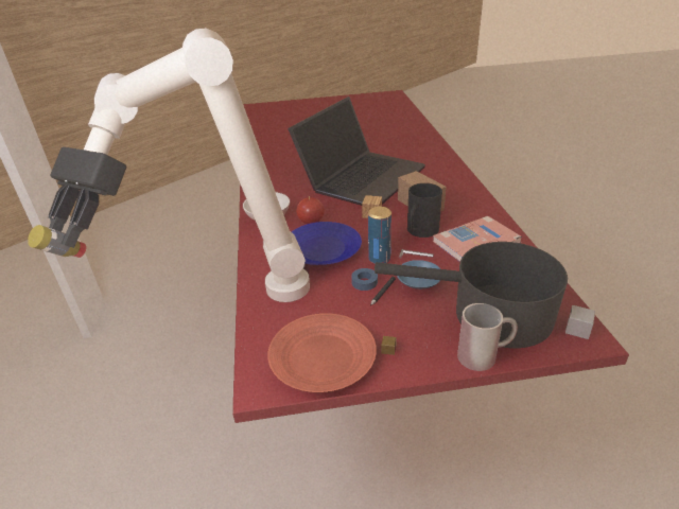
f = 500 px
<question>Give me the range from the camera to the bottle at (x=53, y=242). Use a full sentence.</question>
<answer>The bottle at (x=53, y=242) has a depth from the camera of 35.2 inches.</answer>
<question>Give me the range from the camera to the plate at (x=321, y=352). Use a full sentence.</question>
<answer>The plate at (x=321, y=352) has a depth from the camera of 38.1 inches.</answer>
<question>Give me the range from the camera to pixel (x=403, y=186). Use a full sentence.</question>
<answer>Pixel (x=403, y=186) has a depth from the camera of 55.5 inches.</answer>
